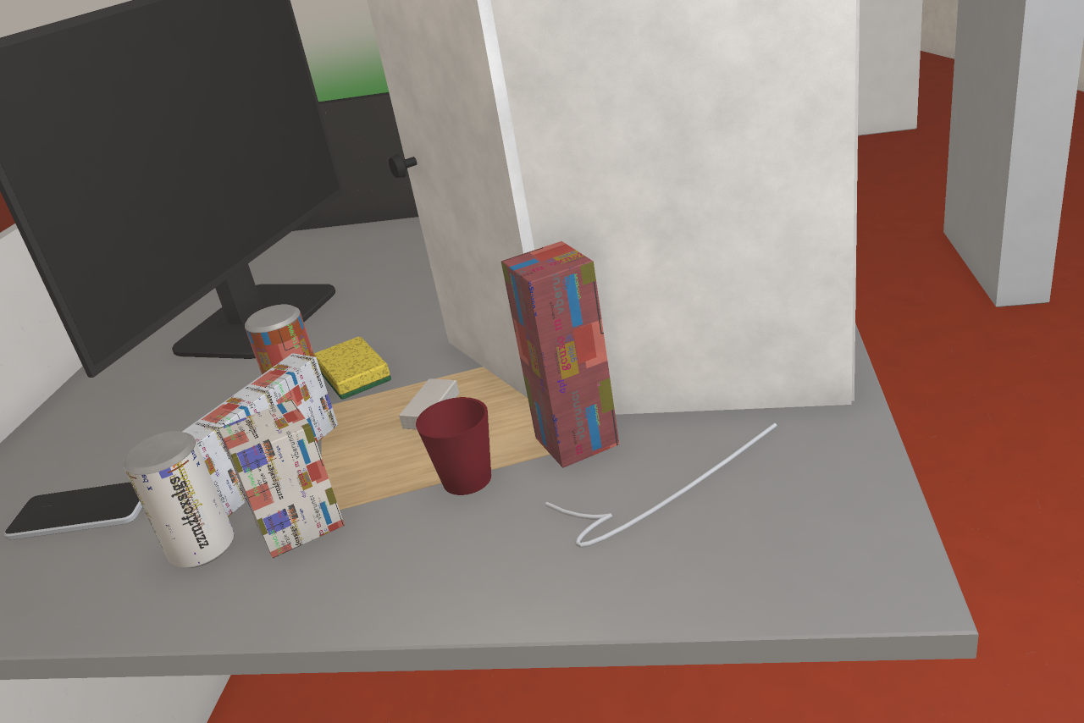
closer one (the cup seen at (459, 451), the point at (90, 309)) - The cup seen at (459, 451).
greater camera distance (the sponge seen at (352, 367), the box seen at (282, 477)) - The sponge.
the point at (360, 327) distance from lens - 51 inches.
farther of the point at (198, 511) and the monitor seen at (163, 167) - The monitor seen at (163, 167).
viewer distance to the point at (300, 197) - 57 inches.
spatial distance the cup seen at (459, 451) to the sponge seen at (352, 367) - 12 inches.
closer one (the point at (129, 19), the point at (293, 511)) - The point at (293, 511).
